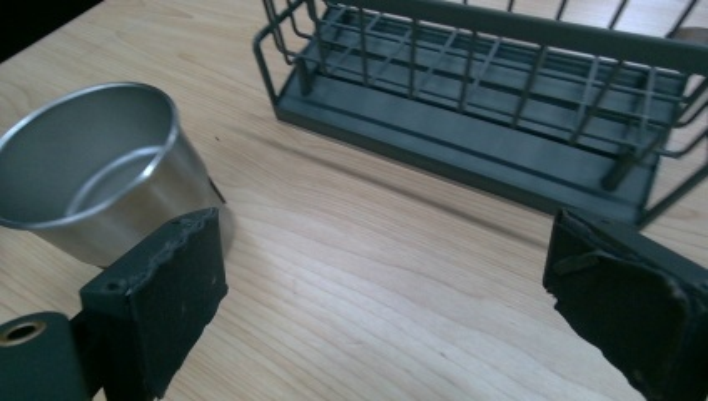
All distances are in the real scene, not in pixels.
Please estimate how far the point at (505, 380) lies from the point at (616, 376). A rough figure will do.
roughly 5 centimetres
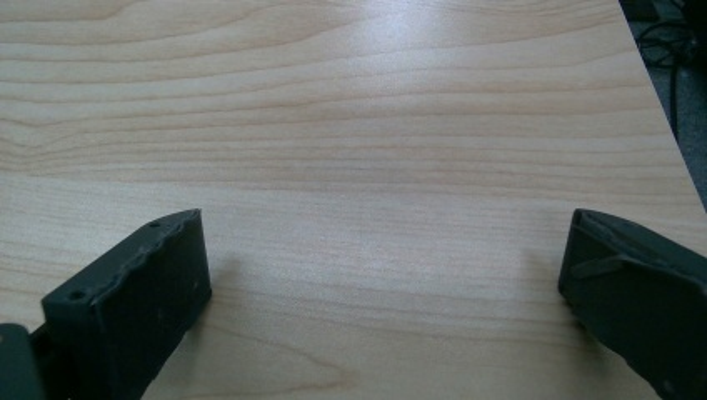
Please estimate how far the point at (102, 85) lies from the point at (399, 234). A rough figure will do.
roughly 12 centimetres
